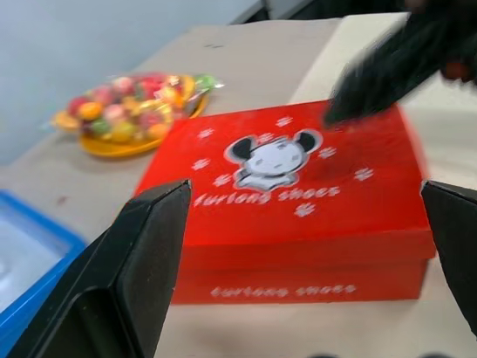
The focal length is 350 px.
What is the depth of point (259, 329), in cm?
24.0
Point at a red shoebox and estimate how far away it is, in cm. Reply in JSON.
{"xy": [307, 213], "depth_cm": 20.3}
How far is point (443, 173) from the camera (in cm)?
30.9
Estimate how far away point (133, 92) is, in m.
0.47
